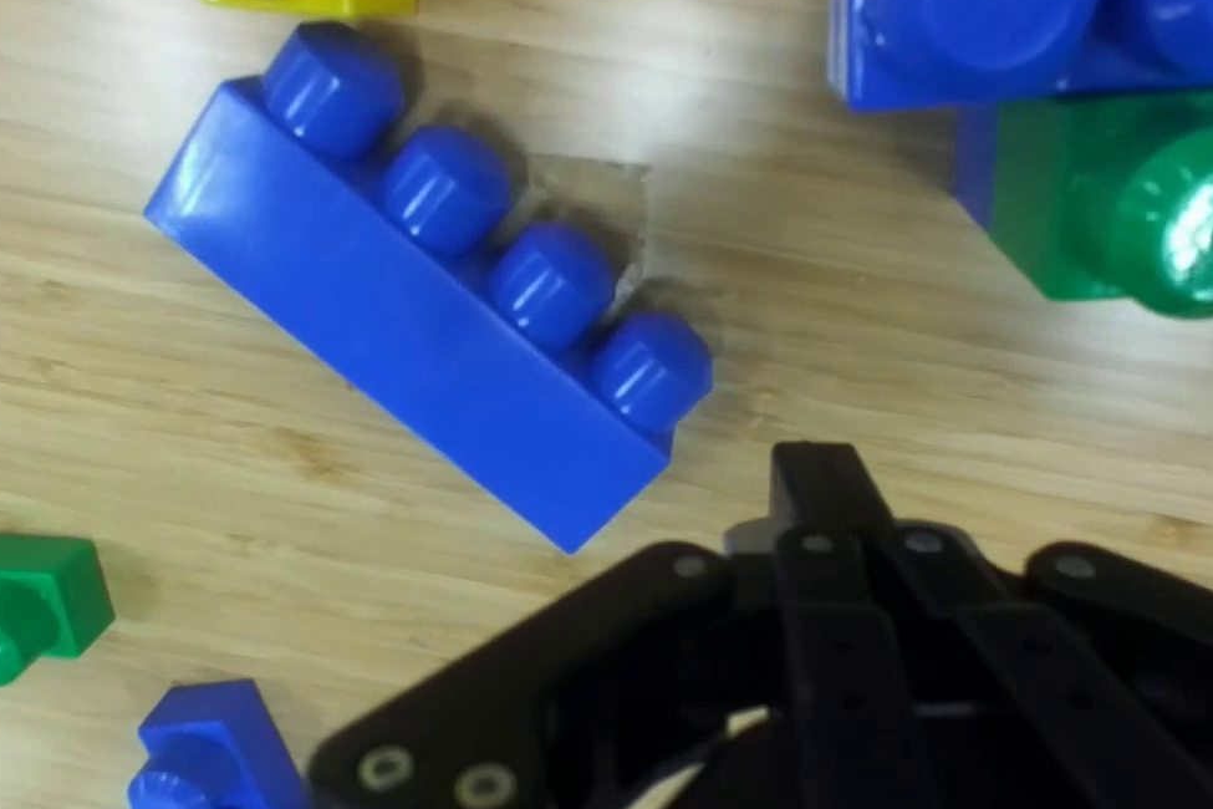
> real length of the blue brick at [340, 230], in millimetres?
Around 126 millimetres long.
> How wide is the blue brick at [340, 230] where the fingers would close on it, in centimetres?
Around 5.8 centimetres, I'd say.
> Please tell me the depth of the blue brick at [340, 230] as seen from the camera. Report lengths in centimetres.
The blue brick at [340, 230] sits about 20.0 centimetres away.
